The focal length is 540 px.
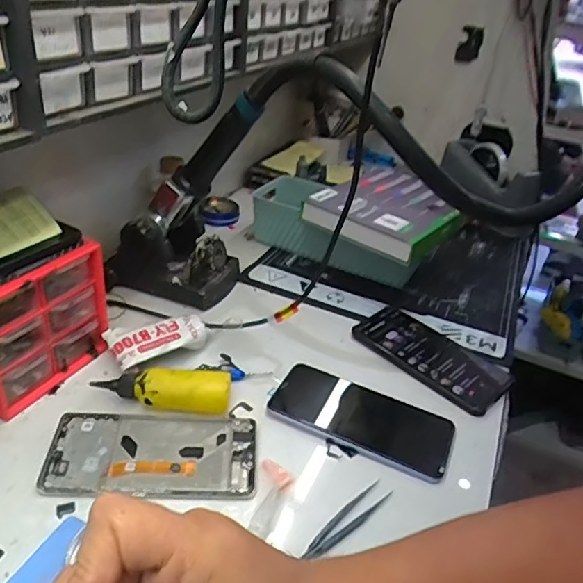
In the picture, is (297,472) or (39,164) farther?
(39,164)

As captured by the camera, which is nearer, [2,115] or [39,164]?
[2,115]

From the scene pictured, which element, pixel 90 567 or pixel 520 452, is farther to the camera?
pixel 520 452

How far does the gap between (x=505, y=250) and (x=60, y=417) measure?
700 millimetres

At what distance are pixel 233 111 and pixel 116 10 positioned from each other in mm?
150

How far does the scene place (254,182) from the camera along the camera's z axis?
98.4 cm

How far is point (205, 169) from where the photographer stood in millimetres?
595

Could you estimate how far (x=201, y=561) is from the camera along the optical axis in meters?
0.199

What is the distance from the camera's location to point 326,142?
113.1 centimetres

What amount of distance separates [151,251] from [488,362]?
1.284 feet

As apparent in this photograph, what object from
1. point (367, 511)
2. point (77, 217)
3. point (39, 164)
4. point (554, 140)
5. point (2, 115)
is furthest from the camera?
point (554, 140)

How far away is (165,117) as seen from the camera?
0.677 metres

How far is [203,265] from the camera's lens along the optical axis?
640 mm

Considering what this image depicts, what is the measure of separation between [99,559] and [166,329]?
35.4 centimetres

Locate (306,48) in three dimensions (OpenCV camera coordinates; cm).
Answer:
(2.3, -38.1, 84.1)

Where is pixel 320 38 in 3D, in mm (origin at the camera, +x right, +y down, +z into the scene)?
(46, -400, 849)

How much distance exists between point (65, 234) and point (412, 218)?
1.433 feet

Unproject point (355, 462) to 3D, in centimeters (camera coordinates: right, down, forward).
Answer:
(5.4, 14.4, 45.4)

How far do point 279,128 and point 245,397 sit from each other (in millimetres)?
717

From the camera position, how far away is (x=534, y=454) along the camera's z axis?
1561 mm

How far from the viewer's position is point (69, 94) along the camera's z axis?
0.394 meters

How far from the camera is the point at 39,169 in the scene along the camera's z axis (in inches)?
21.23

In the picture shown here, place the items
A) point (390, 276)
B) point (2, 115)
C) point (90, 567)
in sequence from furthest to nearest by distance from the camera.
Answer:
point (390, 276), point (2, 115), point (90, 567)
